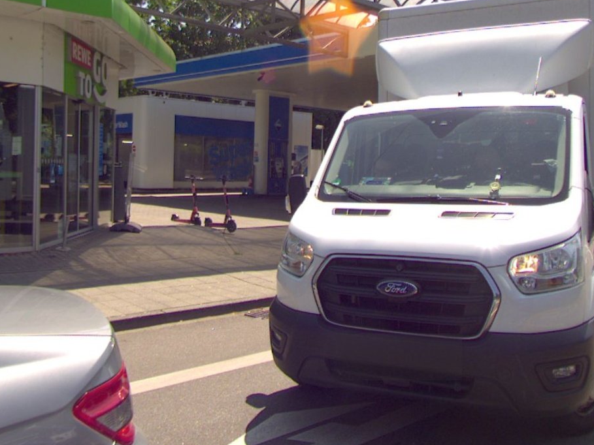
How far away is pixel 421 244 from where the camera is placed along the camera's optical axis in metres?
3.72

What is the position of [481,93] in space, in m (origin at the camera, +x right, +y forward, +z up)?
(1.58, 5.73, 1.09)

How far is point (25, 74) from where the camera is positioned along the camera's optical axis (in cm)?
903

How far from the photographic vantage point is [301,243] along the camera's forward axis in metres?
4.29

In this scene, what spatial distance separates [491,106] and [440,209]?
120 cm

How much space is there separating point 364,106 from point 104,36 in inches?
252

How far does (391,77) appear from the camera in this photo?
6.35m

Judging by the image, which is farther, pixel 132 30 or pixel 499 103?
pixel 132 30

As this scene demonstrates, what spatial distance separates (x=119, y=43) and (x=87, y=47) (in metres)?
0.71

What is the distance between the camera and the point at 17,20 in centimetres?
889

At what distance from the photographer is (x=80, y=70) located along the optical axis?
10.8 meters

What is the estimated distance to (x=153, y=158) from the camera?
30.7 meters

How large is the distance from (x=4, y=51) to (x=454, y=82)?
636cm

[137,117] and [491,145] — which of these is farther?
[137,117]

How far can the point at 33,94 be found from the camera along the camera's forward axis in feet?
30.1

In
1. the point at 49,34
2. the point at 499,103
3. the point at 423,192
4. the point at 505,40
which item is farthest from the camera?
the point at 49,34

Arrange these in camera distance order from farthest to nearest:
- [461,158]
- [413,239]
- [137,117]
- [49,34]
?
[137,117]
[49,34]
[461,158]
[413,239]

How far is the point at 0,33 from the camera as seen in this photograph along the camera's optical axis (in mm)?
8721

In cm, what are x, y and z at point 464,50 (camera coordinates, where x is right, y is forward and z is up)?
(153, 605, 154)

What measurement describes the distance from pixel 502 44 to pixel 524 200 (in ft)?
7.78

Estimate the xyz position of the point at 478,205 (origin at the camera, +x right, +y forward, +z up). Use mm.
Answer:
(1068, 3983, 105)

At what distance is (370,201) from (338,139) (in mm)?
1054

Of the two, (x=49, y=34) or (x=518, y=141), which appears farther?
(x=49, y=34)
